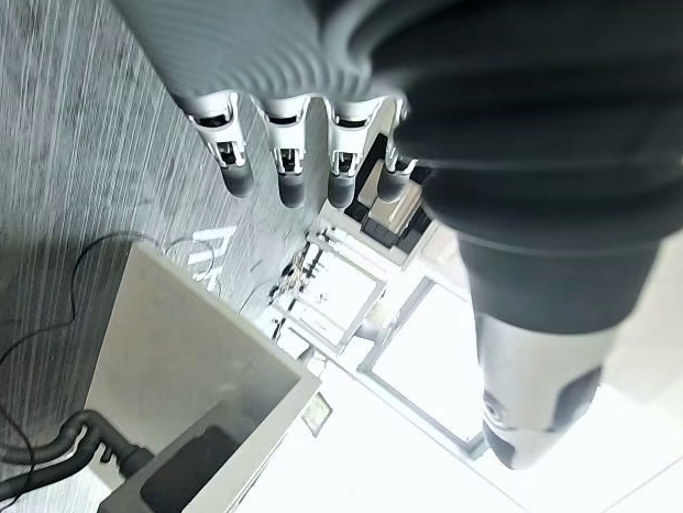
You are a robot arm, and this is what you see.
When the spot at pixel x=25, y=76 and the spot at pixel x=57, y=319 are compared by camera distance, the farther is the spot at pixel x=57, y=319.
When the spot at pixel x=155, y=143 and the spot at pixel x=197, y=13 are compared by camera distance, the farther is the spot at pixel x=155, y=143.
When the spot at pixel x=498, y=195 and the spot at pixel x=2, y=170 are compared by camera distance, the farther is the spot at pixel x=2, y=170.
